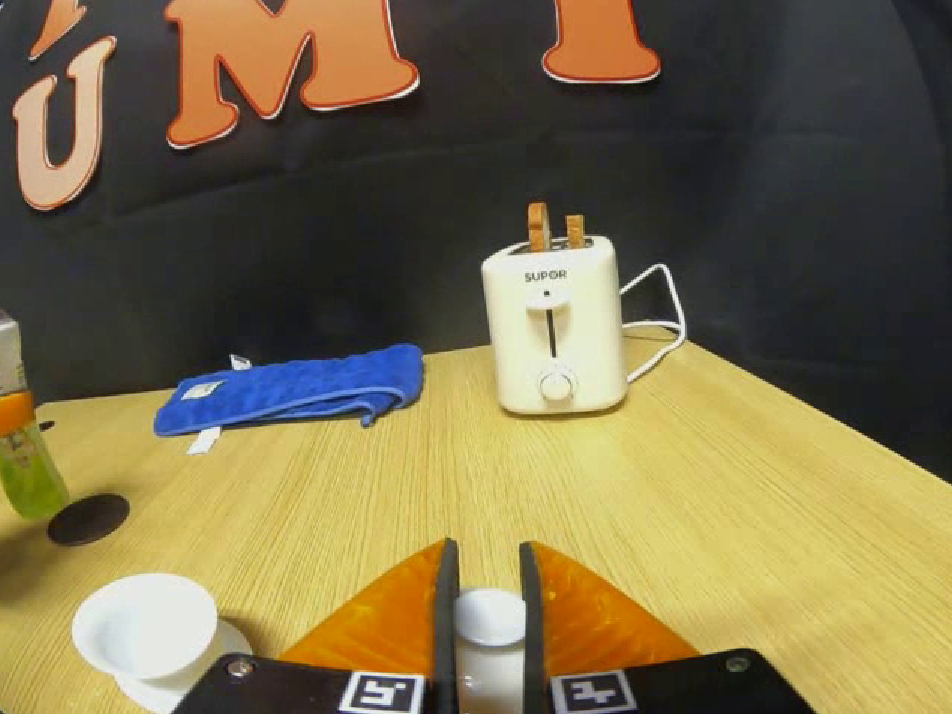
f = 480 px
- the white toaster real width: 11.9 centimetres
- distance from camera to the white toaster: 41.2 centimetres
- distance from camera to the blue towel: 53.5 centimetres
